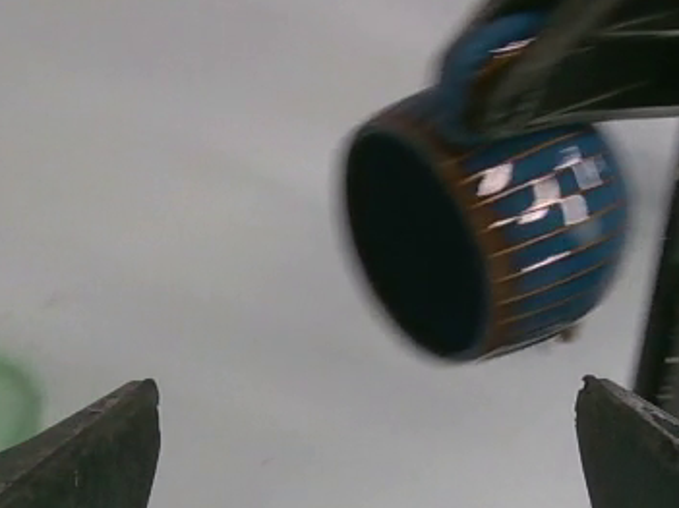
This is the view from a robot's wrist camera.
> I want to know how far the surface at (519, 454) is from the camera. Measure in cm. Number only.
54
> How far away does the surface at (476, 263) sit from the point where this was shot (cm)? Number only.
20
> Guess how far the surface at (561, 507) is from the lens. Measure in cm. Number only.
53
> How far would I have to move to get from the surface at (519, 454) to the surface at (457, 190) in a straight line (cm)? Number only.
40
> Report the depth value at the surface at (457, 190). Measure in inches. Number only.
8
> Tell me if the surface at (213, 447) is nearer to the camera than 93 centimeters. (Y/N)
Y
